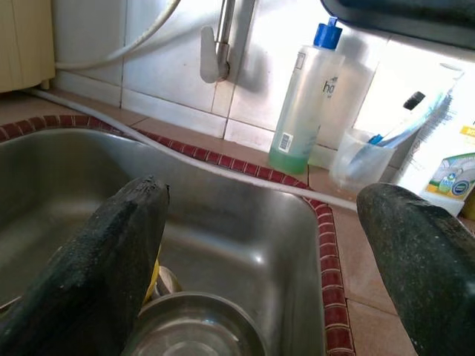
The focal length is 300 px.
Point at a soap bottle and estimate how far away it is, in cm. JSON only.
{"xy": [314, 81], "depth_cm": 38.1}
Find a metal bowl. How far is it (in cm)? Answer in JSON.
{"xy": [183, 322], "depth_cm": 34.1}
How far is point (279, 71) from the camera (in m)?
0.447
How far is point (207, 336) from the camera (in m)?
0.338
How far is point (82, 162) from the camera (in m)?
0.448
